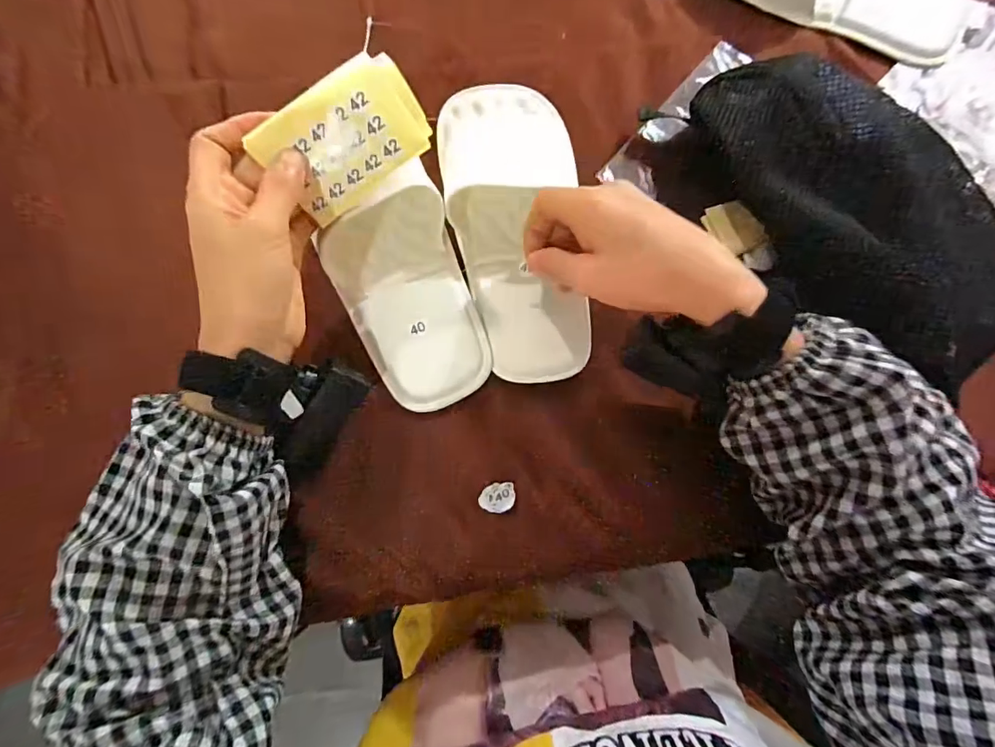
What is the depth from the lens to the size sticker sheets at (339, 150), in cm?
27.2
